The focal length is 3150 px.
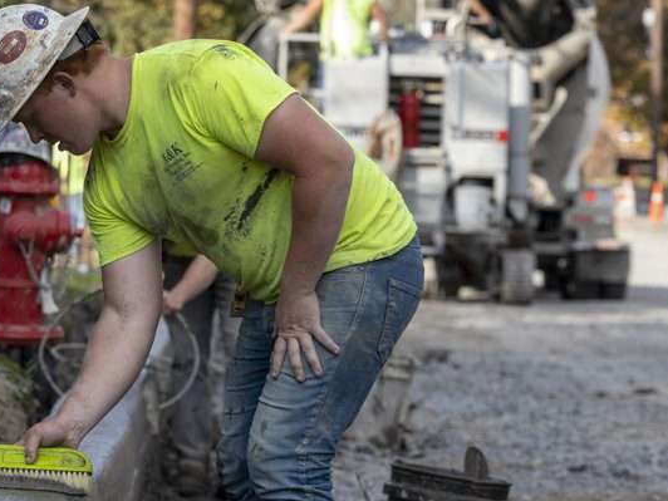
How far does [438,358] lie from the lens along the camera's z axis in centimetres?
2417

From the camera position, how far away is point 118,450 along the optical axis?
33.0 feet

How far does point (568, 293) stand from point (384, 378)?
2182 cm

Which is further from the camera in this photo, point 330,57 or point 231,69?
point 330,57

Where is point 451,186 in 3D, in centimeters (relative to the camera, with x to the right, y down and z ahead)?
(126, -69, 3392)

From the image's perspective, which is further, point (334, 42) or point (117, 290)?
point (334, 42)

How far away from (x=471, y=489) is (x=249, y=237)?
7.89 feet

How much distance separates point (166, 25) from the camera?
62.2 metres

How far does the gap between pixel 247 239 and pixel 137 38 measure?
55857 millimetres

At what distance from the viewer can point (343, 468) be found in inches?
596

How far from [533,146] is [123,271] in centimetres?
2864

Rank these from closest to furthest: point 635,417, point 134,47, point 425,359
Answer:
point 635,417, point 425,359, point 134,47

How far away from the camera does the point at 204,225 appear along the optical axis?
7.95 metres

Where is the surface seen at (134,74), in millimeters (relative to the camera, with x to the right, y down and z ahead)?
(-489, -432, 7741)

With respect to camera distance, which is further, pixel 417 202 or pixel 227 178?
pixel 417 202

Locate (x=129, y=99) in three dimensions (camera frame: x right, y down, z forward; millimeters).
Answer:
(-499, -369, 7700)

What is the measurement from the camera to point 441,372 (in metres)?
23.0

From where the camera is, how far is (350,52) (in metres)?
32.4

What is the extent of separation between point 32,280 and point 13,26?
5802 mm

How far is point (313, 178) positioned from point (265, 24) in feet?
87.9

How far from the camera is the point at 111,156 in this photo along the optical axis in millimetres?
7908

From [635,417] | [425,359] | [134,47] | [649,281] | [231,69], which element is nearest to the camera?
[231,69]

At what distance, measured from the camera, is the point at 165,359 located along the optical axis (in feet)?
45.8
